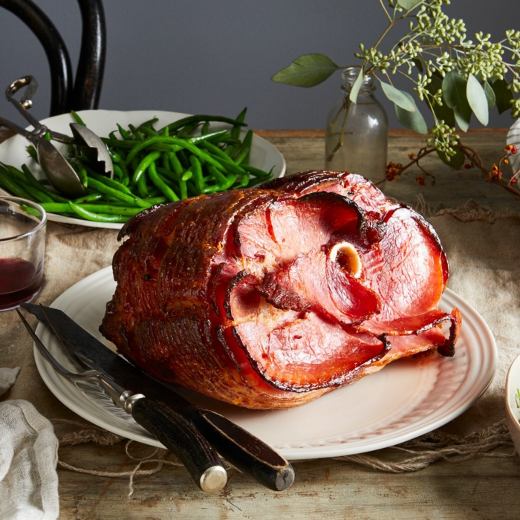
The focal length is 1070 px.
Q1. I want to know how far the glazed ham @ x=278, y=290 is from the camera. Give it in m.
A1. 0.738 metres

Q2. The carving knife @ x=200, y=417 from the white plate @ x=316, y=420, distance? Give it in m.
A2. 0.100 metres

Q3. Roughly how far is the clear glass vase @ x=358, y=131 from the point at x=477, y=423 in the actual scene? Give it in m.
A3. 0.448 metres

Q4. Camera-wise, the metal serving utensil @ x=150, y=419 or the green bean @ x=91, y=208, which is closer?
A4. the metal serving utensil

